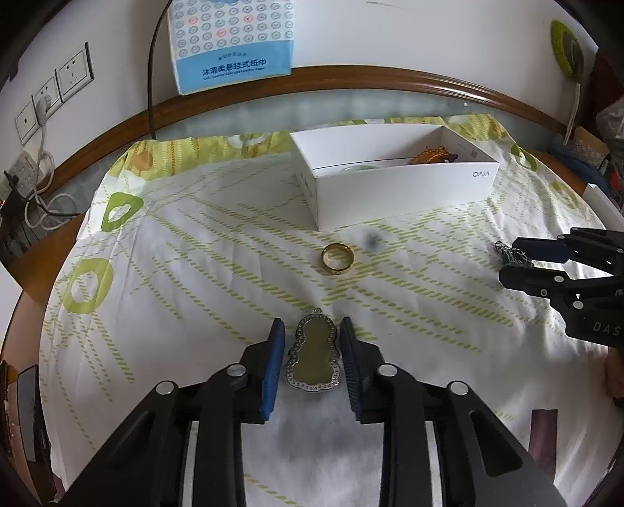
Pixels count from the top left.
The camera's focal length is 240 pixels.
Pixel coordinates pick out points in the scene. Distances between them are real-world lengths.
Prompt: The spot at (394, 185) from the spot at (377, 63), distance?
Response: 29.3cm

Prompt: how about the spot at (428, 225), is it farther than 30cm from the camera
Yes or no?
Response: no

Prompt: The spot at (192, 151): less than 20cm from camera? Yes or no?
Response: no

Prompt: In this picture, how far from the camera is the spot at (394, 185)?
Response: 15.8cm

Prompt: How far is the spot at (210, 164) from where the picture was taken?
Response: 26.5cm

Prompt: Can you tell how far the spot at (390, 210) is from the camera?
Response: 17.6cm

